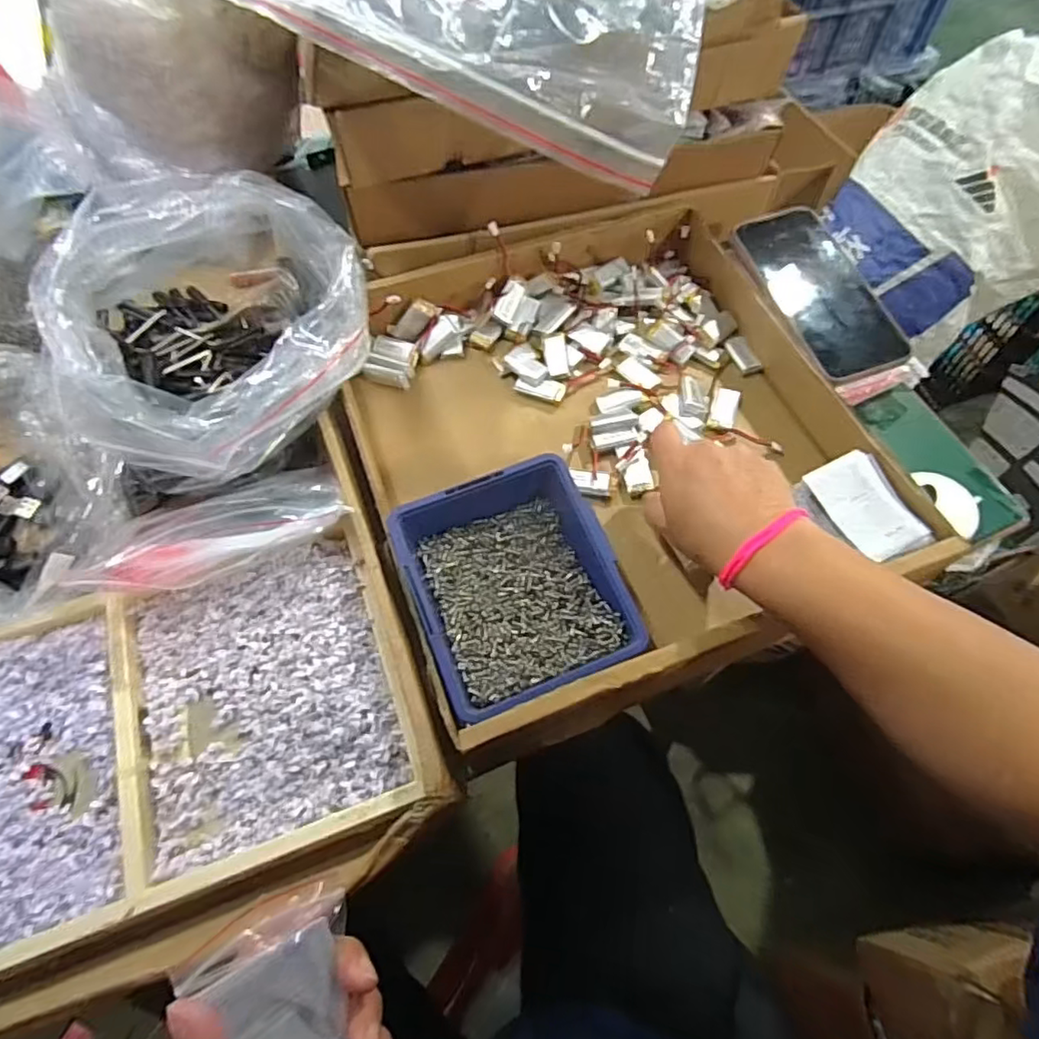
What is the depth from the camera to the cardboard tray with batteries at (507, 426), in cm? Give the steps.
Edges: (446, 757), (961, 539)
Real span across the view ≈ 42.3 cm
Span in the image = sqrt((961 - 446)^2 + (757 - 539)^2) = 559 px
Focal length ≈ 610 px
Depth = focal length * real span / span in the image = 610 * 42.3 / 559 = 46.2 cm
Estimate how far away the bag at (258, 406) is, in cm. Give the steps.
Edges: (31, 316), (369, 316)
Real span across the view ≈ 24.0 cm
Span in the image = 369 - 31 = 338 px
Depth = focal length * real span / span in the image = 610 * 24.0 / 338 = 43.3 cm
